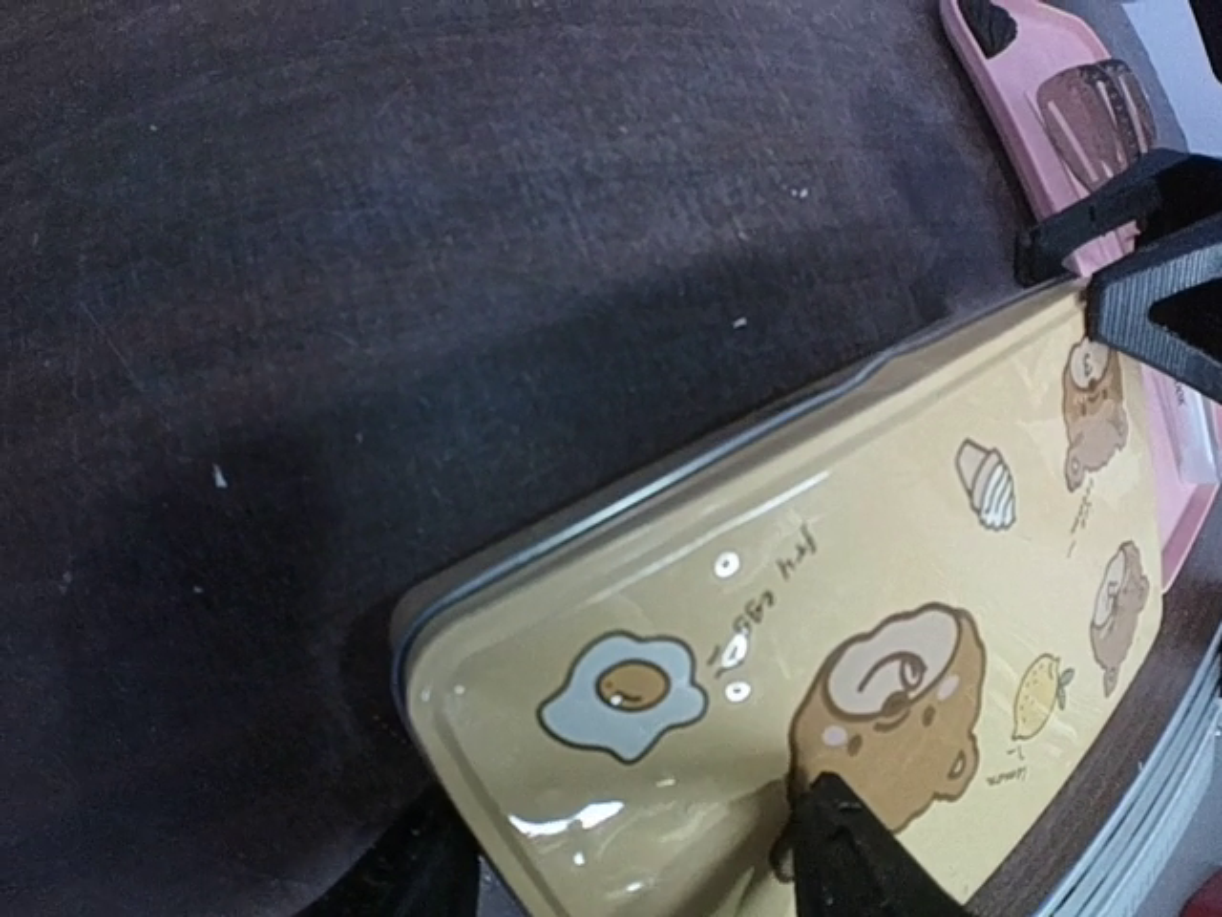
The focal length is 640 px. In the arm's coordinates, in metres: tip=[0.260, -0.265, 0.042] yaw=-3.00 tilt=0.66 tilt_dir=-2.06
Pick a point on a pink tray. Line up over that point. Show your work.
Pink tray: pixel (1054, 42)
Spot straight below the gripper: (634, 811)
Gap right in the picture: about 0.279 m
Gap up in the picture: about 0.321 m
Picture right, in the arm's axes = (cos(yaw), sin(yaw)) = (cos(-3.00), sin(-3.00)) = (-0.990, -0.141)
Picture up, in the arm's axes = (-sin(yaw), cos(yaw)) = (0.141, -0.990)
Move = gap right * picture right + gap up * picture up = 0.279 * (-0.990, -0.141) + 0.321 * (0.141, -0.990) = (-0.231, -0.357) m
Goal = tip + move = (0.260, -0.265) + (-0.231, -0.357) = (0.029, -0.622) m
Length of the move = sqrt((-0.231)^2 + (-0.357)^2) = 0.425 m
Lined up before the move (within 0.02 m)? 0.425 >= 0.02, so no
